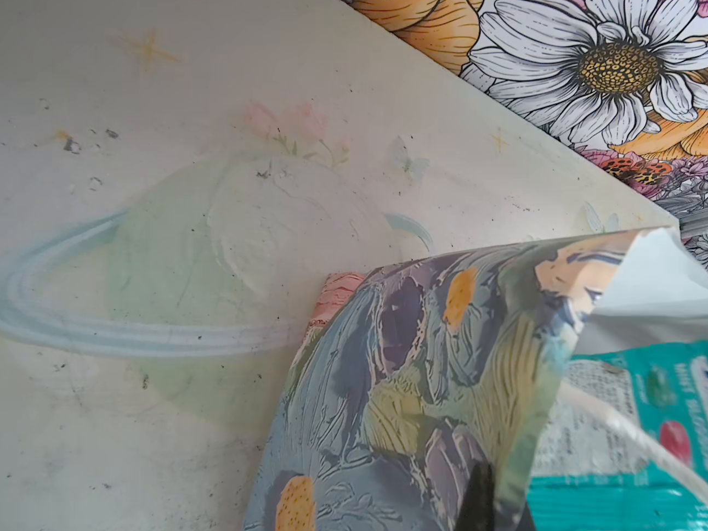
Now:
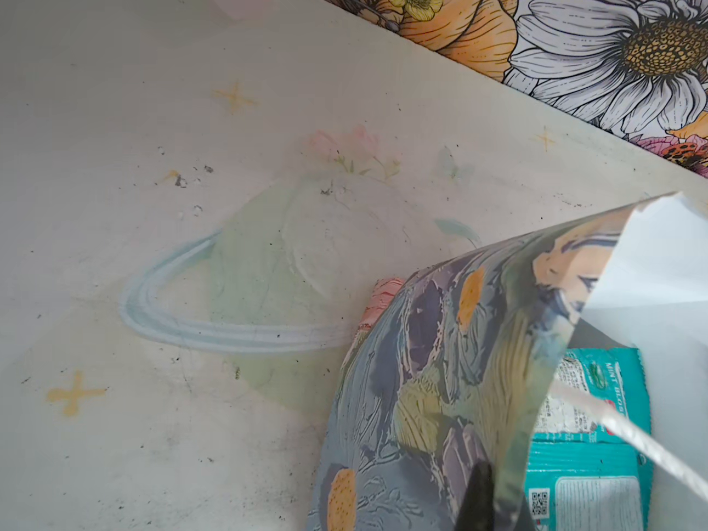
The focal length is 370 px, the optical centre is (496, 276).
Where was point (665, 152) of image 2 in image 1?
[605, 165]
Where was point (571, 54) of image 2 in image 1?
[530, 59]
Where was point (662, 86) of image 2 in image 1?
[609, 104]
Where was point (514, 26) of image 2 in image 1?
[477, 21]
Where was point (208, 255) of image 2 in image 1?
[109, 240]
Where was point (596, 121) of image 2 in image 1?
[546, 127]
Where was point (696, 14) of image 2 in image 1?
[647, 42]
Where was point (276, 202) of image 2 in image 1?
[201, 181]
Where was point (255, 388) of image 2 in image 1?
[169, 399]
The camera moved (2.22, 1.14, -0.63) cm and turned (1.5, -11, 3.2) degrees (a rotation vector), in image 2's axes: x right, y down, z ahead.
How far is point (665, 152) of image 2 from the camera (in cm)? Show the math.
In image 1: (605, 165)
Lens distortion: small, but non-square pixels can throw off triangulation
Estimated depth ~ 63.5 cm
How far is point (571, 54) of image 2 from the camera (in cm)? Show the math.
In image 1: (530, 59)
Lens distortion: small, but non-square pixels can throw off triangulation
Estimated depth ~ 43.6 cm
